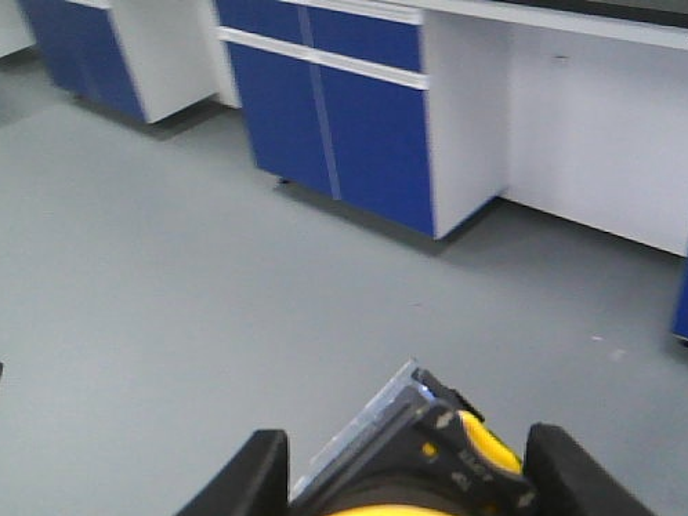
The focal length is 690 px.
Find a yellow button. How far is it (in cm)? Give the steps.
Pixel: (498, 454)
Edge pixels: (462, 420), (519, 472)
Span in pixels = √((519 − 462)² + (472 − 420)²) = 77 px
Real span ≈ 1.3 cm
Depth = focal length × real span ÷ span in pixels = 690 × 1.3 ÷ 77 = 11.6 cm
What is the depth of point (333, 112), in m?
1.824
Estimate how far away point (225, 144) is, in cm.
261.4
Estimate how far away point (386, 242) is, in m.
1.996
